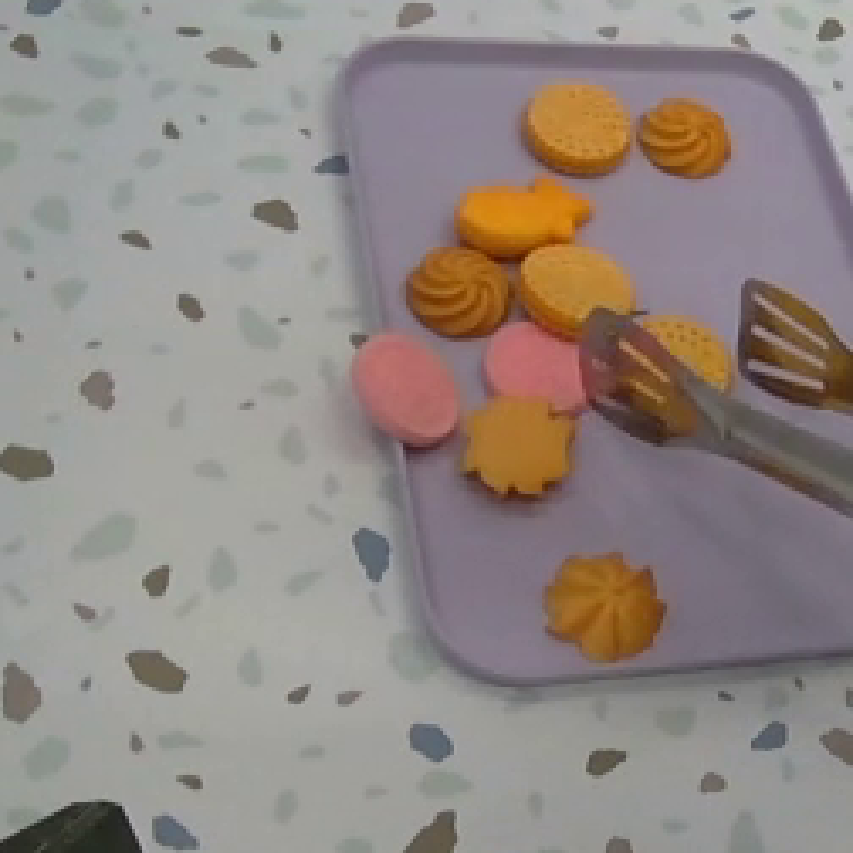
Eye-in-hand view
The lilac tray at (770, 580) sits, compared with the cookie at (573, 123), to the right in the photo.
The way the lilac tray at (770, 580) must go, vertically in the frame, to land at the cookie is up.
